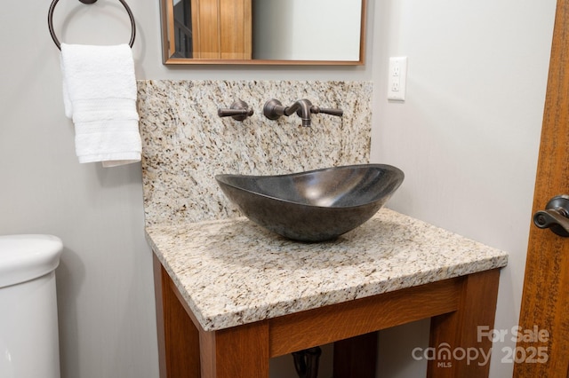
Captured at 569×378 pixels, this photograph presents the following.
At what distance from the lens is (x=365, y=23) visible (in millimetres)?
1438

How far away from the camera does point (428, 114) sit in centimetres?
128

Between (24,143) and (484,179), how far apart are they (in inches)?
45.0

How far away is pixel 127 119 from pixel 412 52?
0.81 m

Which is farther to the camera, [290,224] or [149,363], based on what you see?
[149,363]

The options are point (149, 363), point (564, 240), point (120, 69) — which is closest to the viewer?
point (564, 240)

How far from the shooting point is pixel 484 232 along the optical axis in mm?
1155

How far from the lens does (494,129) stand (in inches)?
43.1

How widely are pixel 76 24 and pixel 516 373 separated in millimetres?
1352

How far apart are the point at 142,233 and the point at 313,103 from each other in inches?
25.3

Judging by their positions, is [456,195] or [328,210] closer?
[328,210]

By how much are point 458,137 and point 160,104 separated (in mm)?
792

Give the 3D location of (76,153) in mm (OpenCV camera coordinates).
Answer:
(-494, -86, 1099)

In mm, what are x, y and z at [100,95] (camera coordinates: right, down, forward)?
(-436, -223, 1097)

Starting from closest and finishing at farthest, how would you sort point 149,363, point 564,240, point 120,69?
point 564,240
point 120,69
point 149,363

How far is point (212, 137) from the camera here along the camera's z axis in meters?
1.31

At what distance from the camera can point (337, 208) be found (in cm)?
101

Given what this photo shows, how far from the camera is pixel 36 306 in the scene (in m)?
1.05

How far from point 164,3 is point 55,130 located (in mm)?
430

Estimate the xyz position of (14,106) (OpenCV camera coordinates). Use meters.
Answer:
(-0.66, -0.20, 1.12)

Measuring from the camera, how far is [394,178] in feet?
4.02

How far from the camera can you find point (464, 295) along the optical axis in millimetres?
1108
